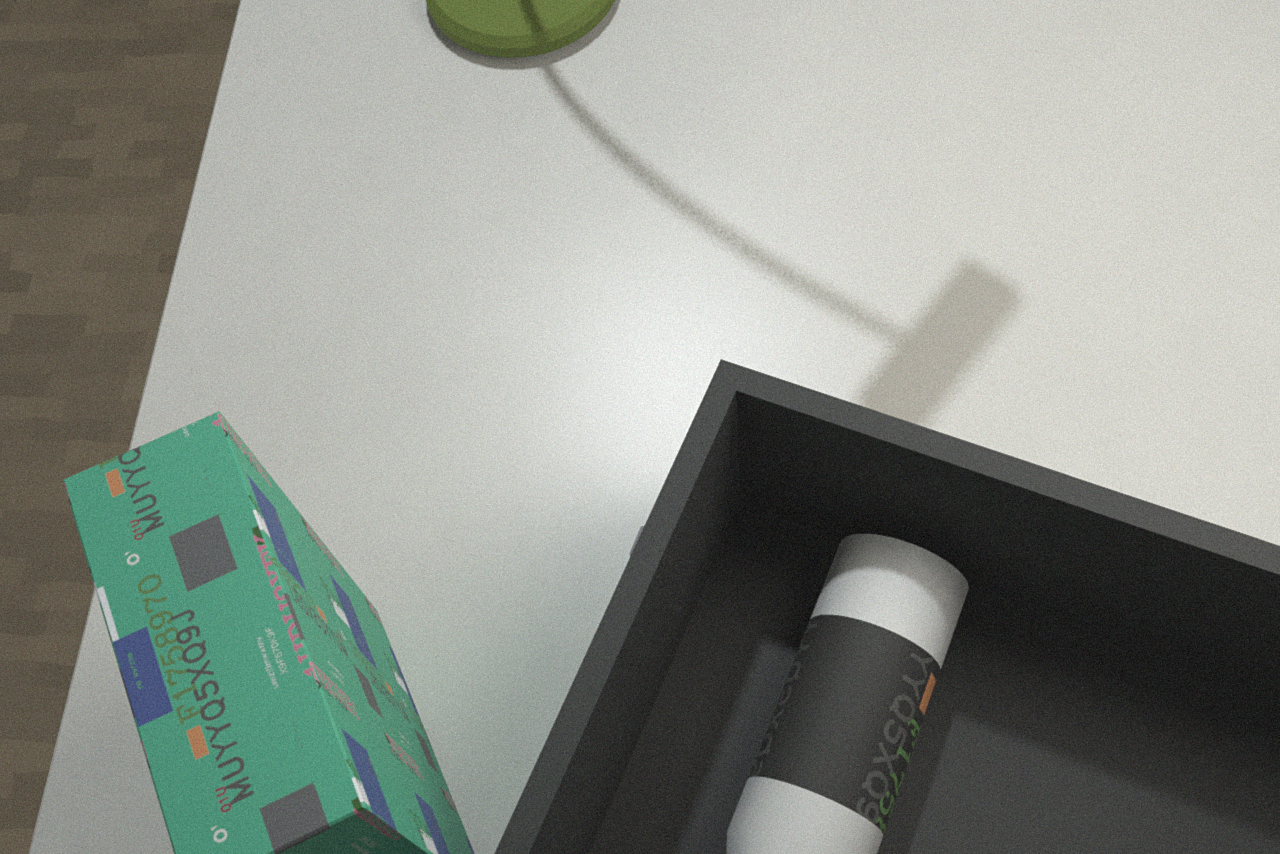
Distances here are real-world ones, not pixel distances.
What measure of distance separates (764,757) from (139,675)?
256 millimetres

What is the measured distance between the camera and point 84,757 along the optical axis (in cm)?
63.7

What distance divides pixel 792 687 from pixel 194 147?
1425 millimetres

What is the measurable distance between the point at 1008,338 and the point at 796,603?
182 millimetres

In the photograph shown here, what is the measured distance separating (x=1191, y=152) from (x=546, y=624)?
0.431 meters

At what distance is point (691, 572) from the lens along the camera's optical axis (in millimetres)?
601

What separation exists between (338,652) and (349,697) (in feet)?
0.083

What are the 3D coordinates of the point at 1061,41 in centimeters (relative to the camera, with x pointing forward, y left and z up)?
(77.7, -24.2, 22.1)

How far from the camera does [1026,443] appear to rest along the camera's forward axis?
0.668 metres

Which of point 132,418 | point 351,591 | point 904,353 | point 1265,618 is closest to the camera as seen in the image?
point 1265,618

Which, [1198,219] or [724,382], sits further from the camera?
[1198,219]

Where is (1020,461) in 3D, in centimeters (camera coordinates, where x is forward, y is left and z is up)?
(53.5, -15.0, -1.4)

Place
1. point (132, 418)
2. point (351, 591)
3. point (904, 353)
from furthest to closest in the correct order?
point (132, 418)
point (904, 353)
point (351, 591)

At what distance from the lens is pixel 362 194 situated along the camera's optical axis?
77.0cm

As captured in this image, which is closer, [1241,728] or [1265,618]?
[1265,618]

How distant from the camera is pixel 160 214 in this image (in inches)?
67.38

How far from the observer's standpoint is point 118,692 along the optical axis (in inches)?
25.58

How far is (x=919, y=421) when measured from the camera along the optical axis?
0.678m

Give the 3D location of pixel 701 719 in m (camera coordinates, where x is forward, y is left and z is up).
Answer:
(0.618, -0.028, -0.133)

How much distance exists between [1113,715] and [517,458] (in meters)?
0.307

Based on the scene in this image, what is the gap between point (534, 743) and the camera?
62.2 centimetres

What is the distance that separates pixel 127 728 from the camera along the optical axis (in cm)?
64.1

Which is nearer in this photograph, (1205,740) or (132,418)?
(1205,740)
